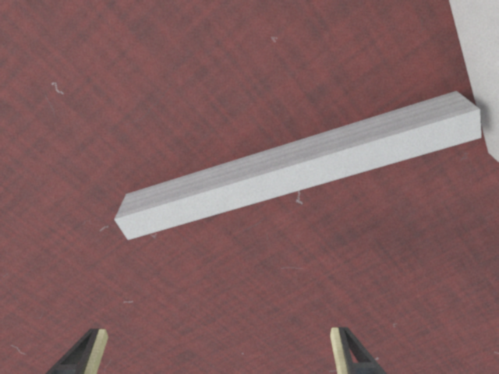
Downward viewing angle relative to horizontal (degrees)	58
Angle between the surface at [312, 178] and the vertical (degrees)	90
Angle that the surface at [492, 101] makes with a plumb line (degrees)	0
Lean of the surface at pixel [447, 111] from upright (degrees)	0
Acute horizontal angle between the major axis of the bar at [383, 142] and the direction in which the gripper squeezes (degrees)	19
